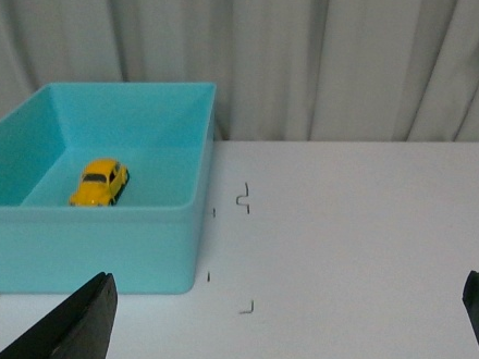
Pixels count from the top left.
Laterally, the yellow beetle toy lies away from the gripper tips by 174 millimeters to the left.
